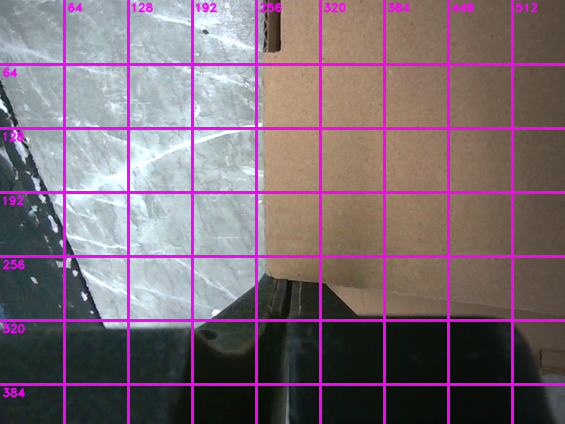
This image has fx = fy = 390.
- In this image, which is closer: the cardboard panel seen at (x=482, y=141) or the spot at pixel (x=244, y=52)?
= cardboard panel seen at (x=482, y=141)
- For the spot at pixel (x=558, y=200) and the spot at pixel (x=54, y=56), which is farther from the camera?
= spot at pixel (x=54, y=56)
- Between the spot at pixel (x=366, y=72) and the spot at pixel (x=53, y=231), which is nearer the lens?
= spot at pixel (x=366, y=72)
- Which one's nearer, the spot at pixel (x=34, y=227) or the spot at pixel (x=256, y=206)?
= spot at pixel (x=256, y=206)
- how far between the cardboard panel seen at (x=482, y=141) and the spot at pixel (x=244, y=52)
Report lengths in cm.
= 10.1
